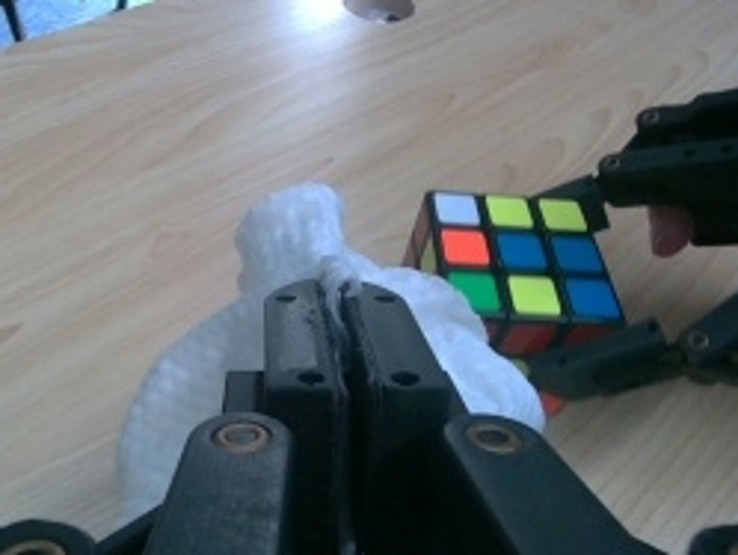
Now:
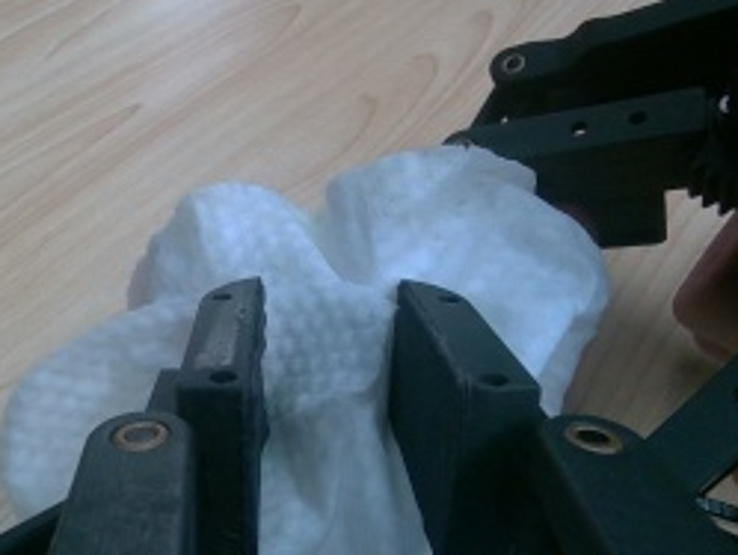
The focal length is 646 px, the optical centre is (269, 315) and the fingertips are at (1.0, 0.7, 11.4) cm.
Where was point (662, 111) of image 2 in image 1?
out of view
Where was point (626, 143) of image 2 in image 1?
[718, 163]
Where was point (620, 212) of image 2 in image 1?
[714, 214]
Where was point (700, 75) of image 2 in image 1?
out of view
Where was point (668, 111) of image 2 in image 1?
out of view
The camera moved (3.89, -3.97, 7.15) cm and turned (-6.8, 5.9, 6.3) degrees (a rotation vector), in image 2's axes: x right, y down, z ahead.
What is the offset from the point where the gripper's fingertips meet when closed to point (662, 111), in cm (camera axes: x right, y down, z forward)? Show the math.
In image 1: out of view, so can't triangulate
Estimated depth ≈ 12.0 cm
Right of the camera = (x − centre x) × depth ÷ focal length = (662 − 269) × 12.0 ÷ 646 = 7.3 cm
Down from the camera = (y − centre y) × depth ÷ focal length = (111 − 315) × 12.0 ÷ 646 = -3.8 cm
From the fingertips = (right, down, depth) − fingertips = (7.3, -3.8, 12.0) − (1.0, 0.7, 11.4) = (6.3, -4.5, 0.6) cm
If I closed now, would that point be between the fingertips? no
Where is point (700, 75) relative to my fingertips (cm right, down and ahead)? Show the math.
In image 1: out of view, so can't triangulate
Estimated depth ≈ 12.5 cm
Right of the camera = (x − centre x) × depth ÷ focal length = (700 − 269) × 12.5 ÷ 646 = 8.3 cm
Down from the camera = (y − centre y) × depth ÷ focal length = (75 − 315) × 12.5 ÷ 646 = -4.6 cm
From the fingertips = (right, down, depth) − fingertips = (8.3, -4.6, 12.5) − (1.0, 0.7, 11.4) = (7.3, -5.3, 1.1) cm
If I closed now, would that point be between the fingertips? no
